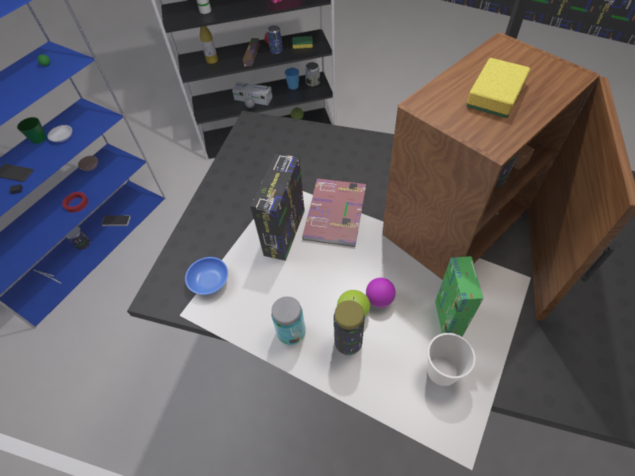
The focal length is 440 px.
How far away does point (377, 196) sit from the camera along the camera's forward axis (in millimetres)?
1192

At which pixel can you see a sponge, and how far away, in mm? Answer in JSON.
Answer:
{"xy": [498, 87], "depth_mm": 767}

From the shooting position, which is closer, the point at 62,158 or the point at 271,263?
the point at 271,263

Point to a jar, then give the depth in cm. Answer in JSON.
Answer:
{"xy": [288, 320], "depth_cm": 87.0}

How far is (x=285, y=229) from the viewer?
1.02 metres

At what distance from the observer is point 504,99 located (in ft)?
2.45

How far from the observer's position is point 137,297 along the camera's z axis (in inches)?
41.22

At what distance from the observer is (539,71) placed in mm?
838

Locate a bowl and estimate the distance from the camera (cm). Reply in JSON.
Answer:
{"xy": [206, 275], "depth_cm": 106.7}

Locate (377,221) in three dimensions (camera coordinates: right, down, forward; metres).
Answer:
(0.154, -0.042, 1.142)

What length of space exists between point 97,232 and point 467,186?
213.4 centimetres

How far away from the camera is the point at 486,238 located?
108.6 cm

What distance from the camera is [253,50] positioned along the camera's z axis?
227.7cm

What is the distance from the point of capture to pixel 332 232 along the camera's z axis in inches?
43.69

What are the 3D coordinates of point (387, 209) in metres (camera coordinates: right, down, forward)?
(0.162, -0.067, 1.027)

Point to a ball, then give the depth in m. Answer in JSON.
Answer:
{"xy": [380, 292], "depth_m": 0.953}

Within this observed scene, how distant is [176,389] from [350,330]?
51.29 inches

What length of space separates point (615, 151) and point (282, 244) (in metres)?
0.66

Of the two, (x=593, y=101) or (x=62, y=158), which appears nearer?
(x=593, y=101)

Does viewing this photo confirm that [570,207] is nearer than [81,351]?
Yes

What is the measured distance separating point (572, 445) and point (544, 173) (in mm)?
1213
